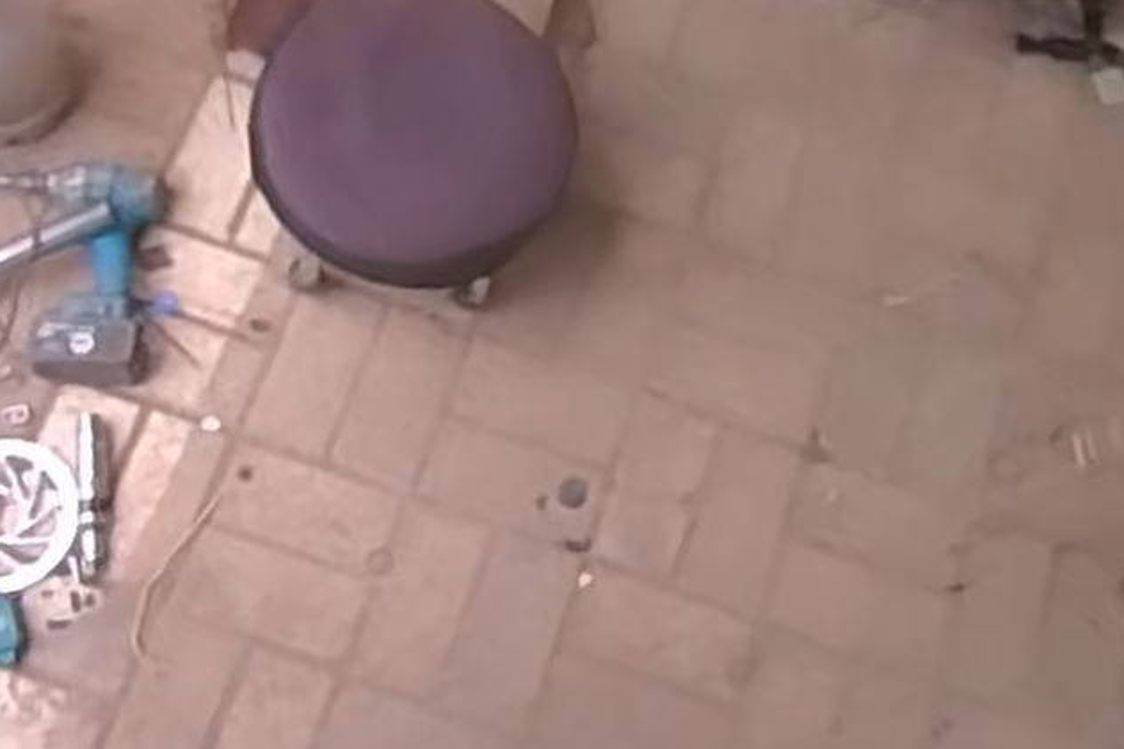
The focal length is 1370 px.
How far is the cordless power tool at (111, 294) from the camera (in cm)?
146.6
